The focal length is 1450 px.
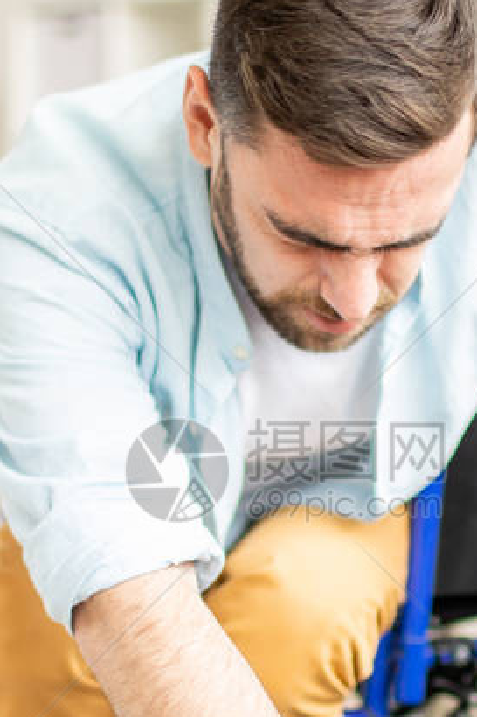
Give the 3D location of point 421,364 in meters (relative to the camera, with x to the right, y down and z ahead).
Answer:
(0.14, 0.00, 1.09)

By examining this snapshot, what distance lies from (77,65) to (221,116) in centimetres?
359

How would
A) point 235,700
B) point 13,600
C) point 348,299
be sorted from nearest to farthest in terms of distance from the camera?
point 235,700 → point 348,299 → point 13,600

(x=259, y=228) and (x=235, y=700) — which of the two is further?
(x=259, y=228)

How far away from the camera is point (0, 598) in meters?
1.12

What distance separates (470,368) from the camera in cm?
109

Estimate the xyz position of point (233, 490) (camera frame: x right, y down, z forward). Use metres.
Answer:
(0.00, 0.10, 1.06)

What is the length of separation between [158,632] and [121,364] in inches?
8.1

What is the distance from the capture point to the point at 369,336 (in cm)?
107

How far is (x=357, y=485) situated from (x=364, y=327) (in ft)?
0.53

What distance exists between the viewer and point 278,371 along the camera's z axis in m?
1.08

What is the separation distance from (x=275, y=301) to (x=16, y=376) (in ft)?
0.62

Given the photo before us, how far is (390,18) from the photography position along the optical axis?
880 millimetres

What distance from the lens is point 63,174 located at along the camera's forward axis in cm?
101

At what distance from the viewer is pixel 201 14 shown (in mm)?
4299

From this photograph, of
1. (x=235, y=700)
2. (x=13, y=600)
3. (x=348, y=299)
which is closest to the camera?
(x=235, y=700)

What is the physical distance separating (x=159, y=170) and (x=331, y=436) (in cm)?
24

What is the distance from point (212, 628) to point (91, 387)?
18 cm

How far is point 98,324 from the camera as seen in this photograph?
3.11 ft

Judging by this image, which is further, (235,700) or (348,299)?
(348,299)

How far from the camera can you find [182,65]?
3.68 feet

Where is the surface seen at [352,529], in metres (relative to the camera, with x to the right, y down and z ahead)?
(0.09, 0.13, 1.10)

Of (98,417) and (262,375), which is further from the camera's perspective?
(262,375)
